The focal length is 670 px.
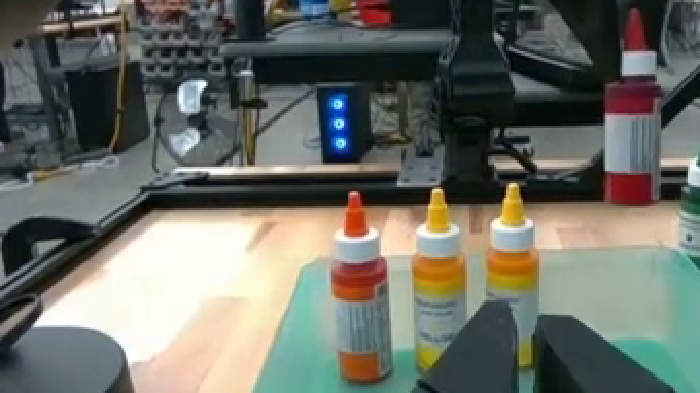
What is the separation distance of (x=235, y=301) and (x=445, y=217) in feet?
0.810

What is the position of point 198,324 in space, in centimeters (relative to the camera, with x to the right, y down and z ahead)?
(-12.0, 10.4, 56.8)

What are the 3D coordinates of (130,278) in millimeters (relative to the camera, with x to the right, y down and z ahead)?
(-198, 77, 657)

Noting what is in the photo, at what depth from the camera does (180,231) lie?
2.471ft

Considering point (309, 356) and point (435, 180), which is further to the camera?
point (435, 180)

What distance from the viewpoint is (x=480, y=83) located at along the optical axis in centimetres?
71.4

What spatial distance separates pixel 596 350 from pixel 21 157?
15.806ft

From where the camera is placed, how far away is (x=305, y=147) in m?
3.637

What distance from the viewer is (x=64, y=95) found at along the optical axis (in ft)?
14.533

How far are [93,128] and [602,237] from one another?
13.970 ft

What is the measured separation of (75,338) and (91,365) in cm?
4.2

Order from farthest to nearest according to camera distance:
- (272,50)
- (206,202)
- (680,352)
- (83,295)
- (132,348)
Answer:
(272,50) > (206,202) > (83,295) > (132,348) > (680,352)

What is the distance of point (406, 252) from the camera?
69.6cm

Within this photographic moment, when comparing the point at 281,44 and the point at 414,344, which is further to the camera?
the point at 281,44

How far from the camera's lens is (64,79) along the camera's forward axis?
439.2 cm

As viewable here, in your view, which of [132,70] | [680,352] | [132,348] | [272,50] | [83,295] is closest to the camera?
[680,352]

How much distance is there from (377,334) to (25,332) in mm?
228

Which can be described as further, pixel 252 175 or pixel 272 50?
pixel 272 50

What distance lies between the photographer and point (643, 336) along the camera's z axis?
0.458m

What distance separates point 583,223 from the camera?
70.7cm

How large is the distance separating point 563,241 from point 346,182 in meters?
0.309

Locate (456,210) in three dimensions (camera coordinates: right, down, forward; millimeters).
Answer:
(127, 17, 784)

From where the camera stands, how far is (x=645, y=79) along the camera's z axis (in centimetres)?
40.1
